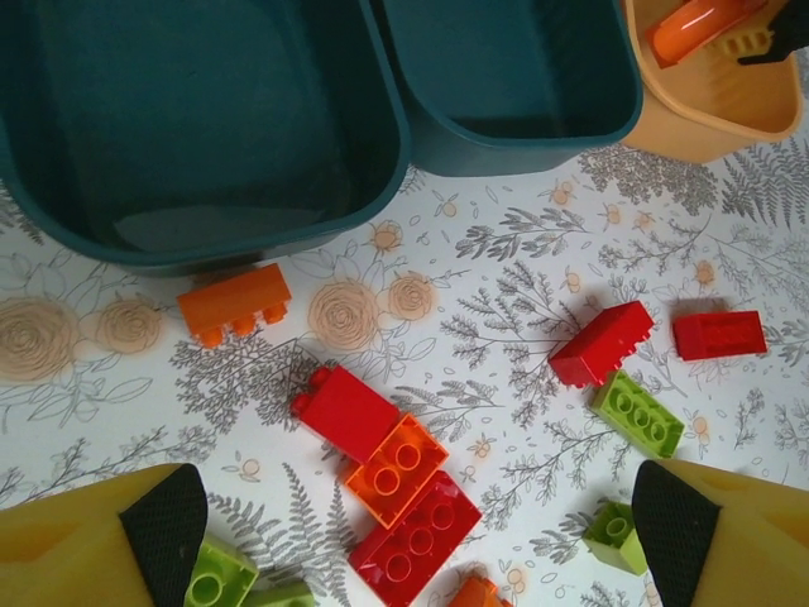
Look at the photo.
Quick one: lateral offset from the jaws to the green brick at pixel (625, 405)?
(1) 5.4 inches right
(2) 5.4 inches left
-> (1)
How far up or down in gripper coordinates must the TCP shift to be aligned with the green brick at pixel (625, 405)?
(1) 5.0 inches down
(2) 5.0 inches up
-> (1)
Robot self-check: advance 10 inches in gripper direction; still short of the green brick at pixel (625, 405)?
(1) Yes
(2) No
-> (2)
